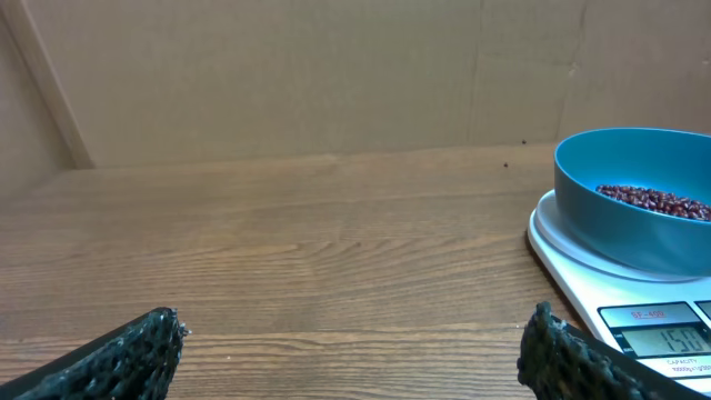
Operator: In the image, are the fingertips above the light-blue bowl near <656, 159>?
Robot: no
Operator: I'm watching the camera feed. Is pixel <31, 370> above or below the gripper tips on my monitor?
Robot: below
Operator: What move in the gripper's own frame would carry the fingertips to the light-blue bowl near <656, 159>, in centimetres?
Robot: right: 29.6; down: 4.6; forward: 26.6
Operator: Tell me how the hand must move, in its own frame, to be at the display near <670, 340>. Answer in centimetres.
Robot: right: 22.0; down: 12.5; forward: 11.1
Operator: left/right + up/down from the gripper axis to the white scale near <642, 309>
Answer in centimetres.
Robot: right: 21.5; down: 11.9
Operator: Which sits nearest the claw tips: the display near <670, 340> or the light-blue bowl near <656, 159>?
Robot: display
